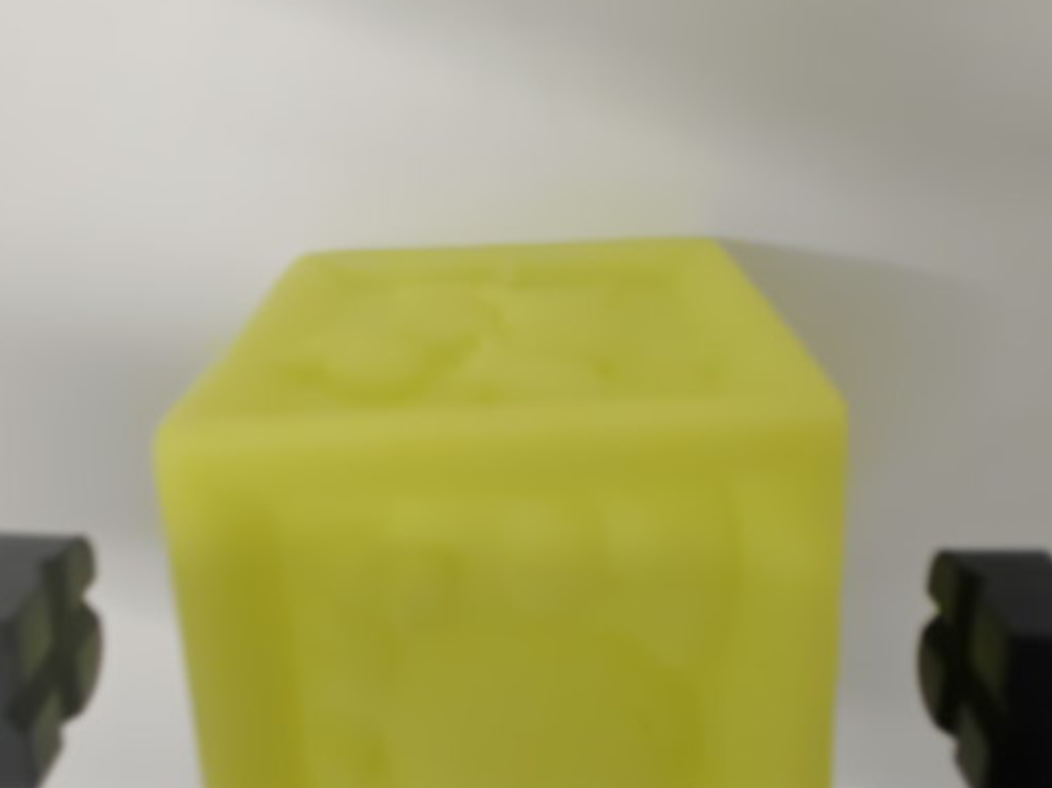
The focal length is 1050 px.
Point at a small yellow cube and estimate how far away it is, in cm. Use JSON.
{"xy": [501, 503], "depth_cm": 8.7}
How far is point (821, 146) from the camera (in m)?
0.13
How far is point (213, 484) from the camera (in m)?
0.09
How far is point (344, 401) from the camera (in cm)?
9.1
